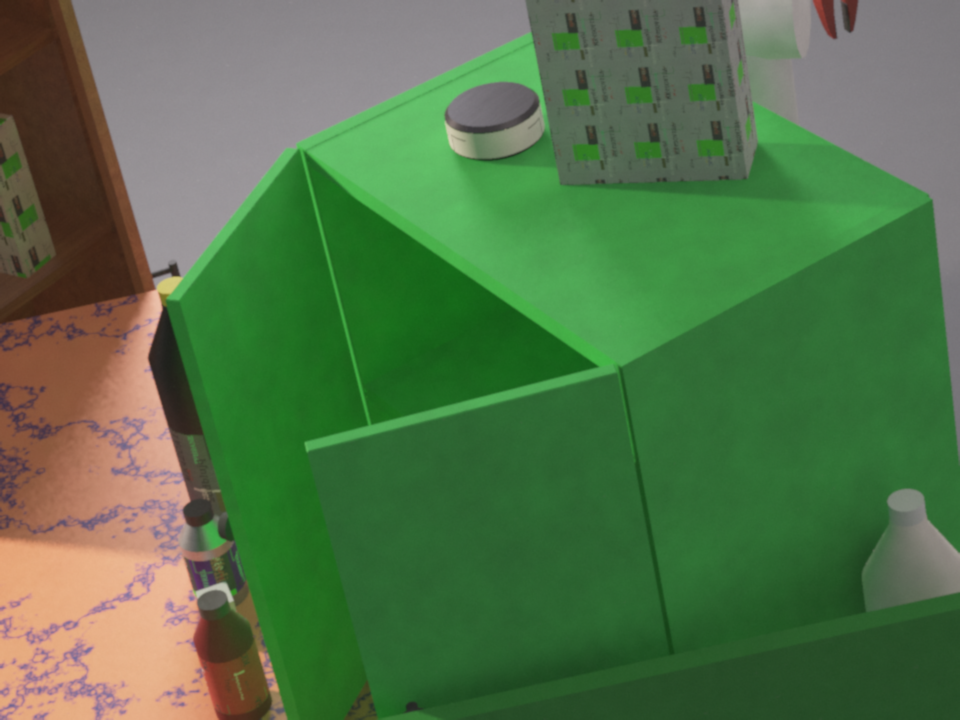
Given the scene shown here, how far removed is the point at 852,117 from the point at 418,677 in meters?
2.687

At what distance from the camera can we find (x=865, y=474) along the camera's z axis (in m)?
2.310

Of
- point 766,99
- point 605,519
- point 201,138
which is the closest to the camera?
point 605,519

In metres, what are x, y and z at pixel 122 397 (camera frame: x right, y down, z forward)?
(-0.413, 0.043, 3.187)

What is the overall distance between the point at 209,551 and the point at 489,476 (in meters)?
0.716

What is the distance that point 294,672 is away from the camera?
254.6 centimetres

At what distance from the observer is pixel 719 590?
2.268 m

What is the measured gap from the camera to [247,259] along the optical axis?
7.889ft

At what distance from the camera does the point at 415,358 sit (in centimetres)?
264.0

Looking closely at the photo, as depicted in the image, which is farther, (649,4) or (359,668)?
(359,668)

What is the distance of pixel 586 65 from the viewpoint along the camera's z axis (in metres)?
2.268

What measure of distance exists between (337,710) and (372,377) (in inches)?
12.62

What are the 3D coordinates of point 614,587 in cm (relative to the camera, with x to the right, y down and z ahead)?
(10.8, 18.3, 221.2)

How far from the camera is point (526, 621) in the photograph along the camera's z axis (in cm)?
221.5

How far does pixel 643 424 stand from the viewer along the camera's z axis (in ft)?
7.034

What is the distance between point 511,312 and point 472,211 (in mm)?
352

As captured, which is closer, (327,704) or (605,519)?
(605,519)
